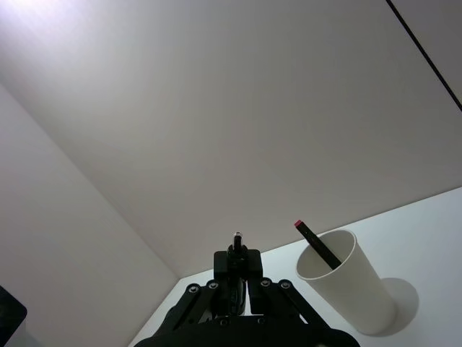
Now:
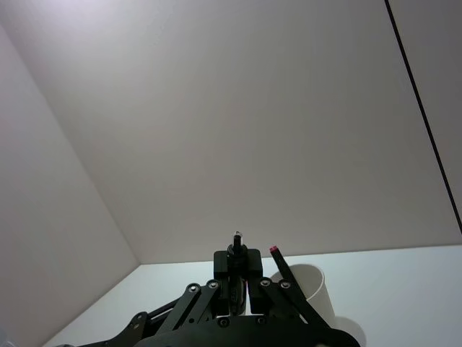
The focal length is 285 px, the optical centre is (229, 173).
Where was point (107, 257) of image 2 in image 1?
[146, 277]
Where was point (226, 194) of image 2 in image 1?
[244, 187]
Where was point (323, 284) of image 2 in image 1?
[355, 247]
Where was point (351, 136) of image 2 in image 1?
[352, 94]
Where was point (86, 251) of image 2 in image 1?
[125, 276]
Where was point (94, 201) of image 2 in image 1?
[122, 226]
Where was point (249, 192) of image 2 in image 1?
[265, 179]
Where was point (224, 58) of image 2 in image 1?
[208, 52]
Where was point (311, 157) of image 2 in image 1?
[318, 127]
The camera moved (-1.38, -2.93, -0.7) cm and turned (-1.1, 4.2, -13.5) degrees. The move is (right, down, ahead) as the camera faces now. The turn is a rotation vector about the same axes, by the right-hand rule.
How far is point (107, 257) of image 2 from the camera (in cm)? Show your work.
Match in image 1: (146, 277)
Lens distortion: small
Corrected for the turn = (146, 277) rotated by (1.1, -4.2, 13.5) degrees = (101, 249)
Parallax in y = 249 - 257 = -8 px, too small to triangulate
Depth: about 92.3 cm
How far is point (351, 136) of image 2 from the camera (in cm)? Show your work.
Match in image 1: (352, 94)
Lens distortion: small
Corrected for the turn = (352, 94) rotated by (1.1, -4.2, 13.5) degrees = (344, 118)
Parallax in y = 118 - 136 = -18 px
Pixels from centre = 118 - 173 = -55 px
Depth = (focal length * move down - pixels from centre * move ahead) / parallax = (285 * (-2.93) - (-55) * (-0.7)) / (-18) = (-835.05 - 38.5) / (-18) = -873.55 / (-18) = 48.5 cm
